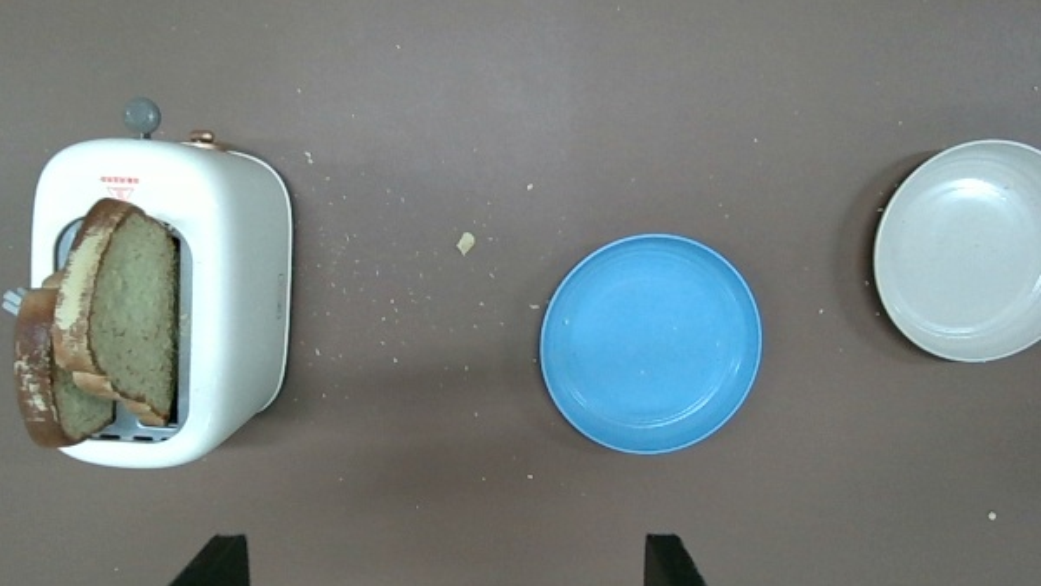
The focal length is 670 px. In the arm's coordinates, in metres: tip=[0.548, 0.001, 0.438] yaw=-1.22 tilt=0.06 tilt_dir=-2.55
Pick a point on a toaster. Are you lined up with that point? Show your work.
Toaster: pixel (240, 297)
Going straight down, the gripper lands at: (472, 290)
Error right in the image ≈ -0.162 m
Error up in the image ≈ 0.018 m
Image right, in the arm's axes = (cos(yaw), sin(yaw)) = (cos(-1.22), sin(-1.22)) = (0.344, -0.939)
Image up, in the arm's axes = (-sin(yaw), cos(yaw)) = (0.939, 0.344)
Move = error right * image right + error up * image up = -0.162 * (0.344, -0.939) + 0.018 * (0.939, 0.344) = (-0.039, 0.158) m
New position = tip + move = (0.548, 0.001) + (-0.039, 0.158) = (0.509, 0.159) m
Distance to move = sqrt((-0.039)^2 + 0.158^2) = 0.163 m
Lined up (within 0.02 m)? 0.163 >= 0.02, so no
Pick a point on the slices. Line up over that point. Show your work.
Slices: pixel (106, 328)
Going straight down, the gripper lands at: (472, 290)
Error right in the image ≈ -0.198 m
Error up in the image ≈ 0.018 m, after correcting for the viewing angle (in raw pixels, the point is below the landing spot)
Image right, in the arm's axes = (cos(yaw), sin(yaw)) = (cos(-1.22), sin(-1.22)) = (0.344, -0.939)
Image up, in the arm's axes = (-sin(yaw), cos(yaw)) = (0.939, 0.344)
Move = error right * image right + error up * image up = -0.198 * (0.344, -0.939) + 0.018 * (0.939, 0.344) = (-0.051, 0.192) m
New position = tip + move = (0.548, 0.001) + (-0.051, 0.192) = (0.497, 0.193) m
Distance to move = sqrt((-0.051)^2 + 0.192^2) = 0.199 m
Already lined up (within 0.02 m)? 0.199 >= 0.02, so no
